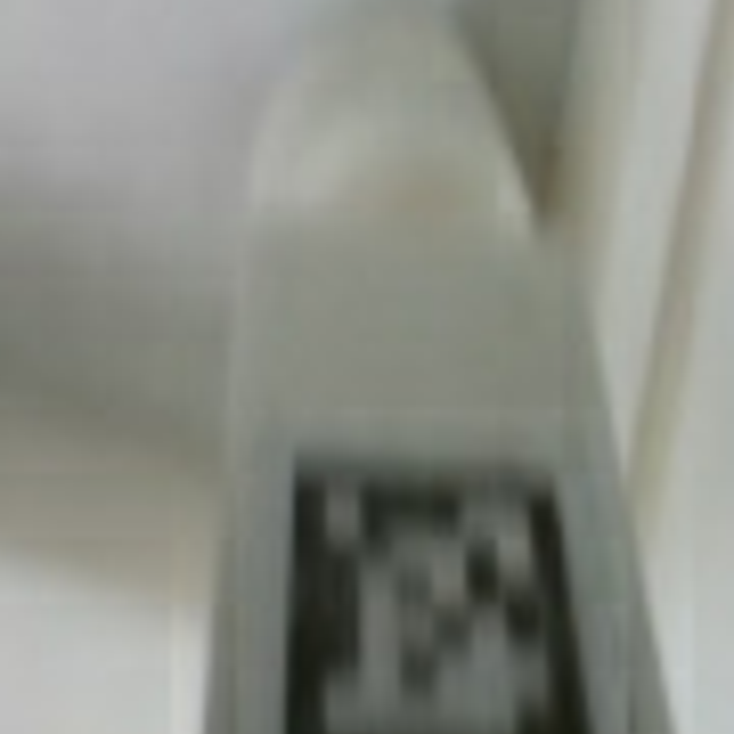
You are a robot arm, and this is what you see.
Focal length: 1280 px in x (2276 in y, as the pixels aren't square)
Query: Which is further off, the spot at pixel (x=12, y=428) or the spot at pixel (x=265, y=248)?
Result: spot at pixel (x=12, y=428)
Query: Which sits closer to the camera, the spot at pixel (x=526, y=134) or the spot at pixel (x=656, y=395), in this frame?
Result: spot at pixel (x=656, y=395)
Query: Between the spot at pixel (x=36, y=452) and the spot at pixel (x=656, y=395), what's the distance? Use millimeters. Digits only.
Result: 70
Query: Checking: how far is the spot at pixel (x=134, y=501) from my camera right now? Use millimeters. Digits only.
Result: 149
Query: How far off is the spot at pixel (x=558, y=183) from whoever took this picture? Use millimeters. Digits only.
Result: 153
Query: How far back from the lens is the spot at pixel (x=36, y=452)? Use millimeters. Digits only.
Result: 150
